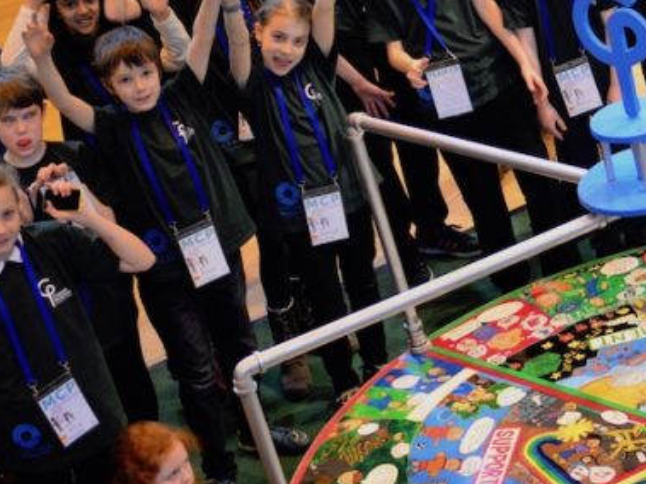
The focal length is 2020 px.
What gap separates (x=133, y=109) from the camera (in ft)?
19.9

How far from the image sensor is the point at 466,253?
24.4ft

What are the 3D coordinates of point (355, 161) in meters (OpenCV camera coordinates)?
(0.10, -0.26, 6.40)

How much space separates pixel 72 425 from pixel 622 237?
221 centimetres

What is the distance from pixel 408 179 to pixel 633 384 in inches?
75.6

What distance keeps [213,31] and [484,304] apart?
4.24 feet

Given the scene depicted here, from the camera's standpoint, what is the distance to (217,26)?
6.72 meters

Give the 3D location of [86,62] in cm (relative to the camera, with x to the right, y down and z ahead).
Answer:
(-76, -58, 666)

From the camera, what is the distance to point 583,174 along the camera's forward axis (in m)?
4.98

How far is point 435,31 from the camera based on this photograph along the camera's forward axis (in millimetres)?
6528

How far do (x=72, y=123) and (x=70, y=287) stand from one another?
79 centimetres

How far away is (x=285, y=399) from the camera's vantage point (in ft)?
22.6

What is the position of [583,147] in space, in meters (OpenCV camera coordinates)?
(0.86, -0.31, 6.65)

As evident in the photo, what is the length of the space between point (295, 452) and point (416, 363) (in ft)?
1.92

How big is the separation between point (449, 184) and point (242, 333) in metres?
2.11

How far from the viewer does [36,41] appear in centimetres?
610

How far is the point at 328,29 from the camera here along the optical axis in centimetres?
634

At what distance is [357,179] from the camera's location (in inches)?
252
